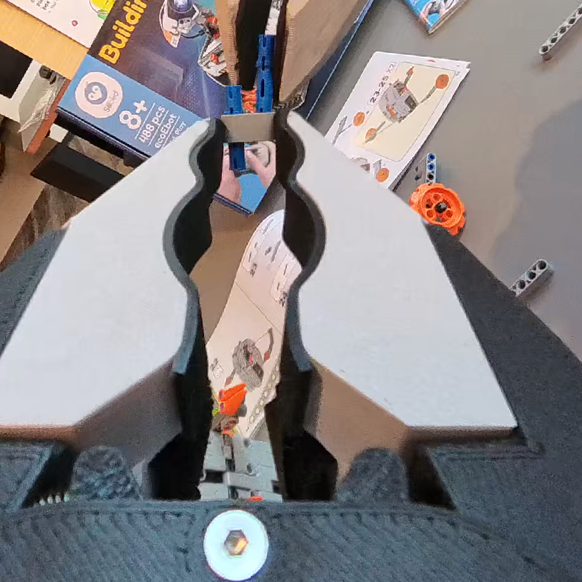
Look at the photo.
the kit box located at (159, 14) depth from viewpoint:
47.3 cm
the spot at pixel (528, 156) distance from viewpoint:
35.9 cm
the spot at pixel (194, 364) z distance from camera:
7.9 cm
